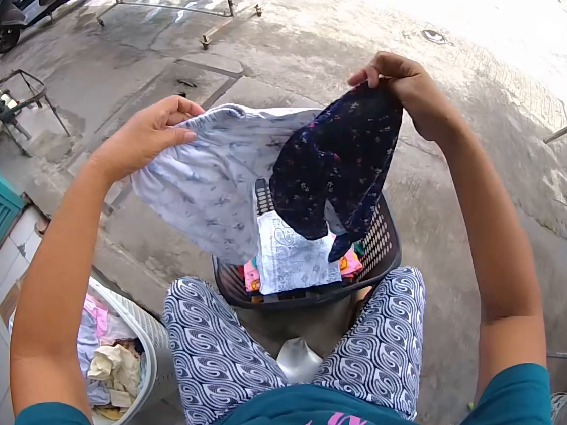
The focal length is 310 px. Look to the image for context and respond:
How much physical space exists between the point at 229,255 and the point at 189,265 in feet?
1.87

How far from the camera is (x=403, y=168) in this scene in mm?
1284

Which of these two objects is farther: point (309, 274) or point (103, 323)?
point (309, 274)

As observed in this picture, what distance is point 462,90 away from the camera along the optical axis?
1.56m

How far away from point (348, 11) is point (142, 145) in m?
2.30

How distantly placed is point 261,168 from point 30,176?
1.46 meters

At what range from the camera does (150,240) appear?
1.14m

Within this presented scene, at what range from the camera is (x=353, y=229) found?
22.11 inches

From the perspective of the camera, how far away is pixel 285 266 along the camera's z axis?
83.1cm

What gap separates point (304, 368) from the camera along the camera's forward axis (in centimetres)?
55.6

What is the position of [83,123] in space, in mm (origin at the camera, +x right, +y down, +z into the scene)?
(-1105, -520, 1424)

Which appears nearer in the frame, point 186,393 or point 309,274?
point 186,393

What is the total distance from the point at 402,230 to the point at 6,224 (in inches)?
72.76

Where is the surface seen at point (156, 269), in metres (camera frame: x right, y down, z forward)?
(-0.476, 0.215, 1.085)

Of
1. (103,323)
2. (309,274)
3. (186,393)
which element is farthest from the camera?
(309,274)

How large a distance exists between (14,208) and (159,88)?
41.39 inches

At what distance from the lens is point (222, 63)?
160.6 cm

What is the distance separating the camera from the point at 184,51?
1.74 meters

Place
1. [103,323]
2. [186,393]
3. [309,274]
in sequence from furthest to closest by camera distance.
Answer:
[309,274] → [103,323] → [186,393]

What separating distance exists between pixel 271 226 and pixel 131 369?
0.53 metres

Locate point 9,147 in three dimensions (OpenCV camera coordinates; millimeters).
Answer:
(-1610, -414, 1271)

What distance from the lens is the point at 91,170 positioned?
0.26 meters
